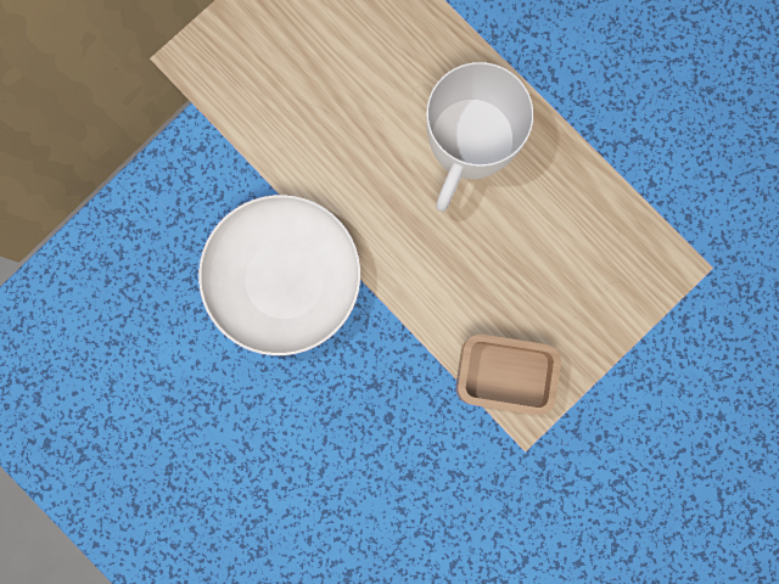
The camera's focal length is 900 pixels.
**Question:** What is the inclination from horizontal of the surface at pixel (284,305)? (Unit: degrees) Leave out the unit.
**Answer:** 0

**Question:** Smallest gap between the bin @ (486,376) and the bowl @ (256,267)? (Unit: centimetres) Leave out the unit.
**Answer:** 10

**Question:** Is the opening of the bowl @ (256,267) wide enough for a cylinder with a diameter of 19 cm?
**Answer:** no

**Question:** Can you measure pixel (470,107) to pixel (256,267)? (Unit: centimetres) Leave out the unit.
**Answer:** 24

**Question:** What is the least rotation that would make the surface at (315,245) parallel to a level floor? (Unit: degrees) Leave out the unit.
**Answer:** 26

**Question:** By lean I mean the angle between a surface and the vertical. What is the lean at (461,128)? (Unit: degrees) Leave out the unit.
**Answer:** 90

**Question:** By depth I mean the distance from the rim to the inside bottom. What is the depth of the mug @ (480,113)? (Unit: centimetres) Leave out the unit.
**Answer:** 7

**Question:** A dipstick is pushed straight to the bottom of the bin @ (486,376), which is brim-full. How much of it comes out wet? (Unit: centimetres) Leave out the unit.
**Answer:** 3

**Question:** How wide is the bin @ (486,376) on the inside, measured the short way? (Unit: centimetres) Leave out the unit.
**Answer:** 5

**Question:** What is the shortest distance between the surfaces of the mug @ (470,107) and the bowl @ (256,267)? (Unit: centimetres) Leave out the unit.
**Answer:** 7

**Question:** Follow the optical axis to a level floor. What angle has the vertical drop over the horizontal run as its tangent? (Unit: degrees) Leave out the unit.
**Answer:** 84

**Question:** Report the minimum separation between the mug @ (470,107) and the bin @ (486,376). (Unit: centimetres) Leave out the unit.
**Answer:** 11

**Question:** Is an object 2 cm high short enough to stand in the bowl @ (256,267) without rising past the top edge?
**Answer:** yes

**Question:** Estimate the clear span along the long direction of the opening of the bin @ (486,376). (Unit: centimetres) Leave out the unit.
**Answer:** 7

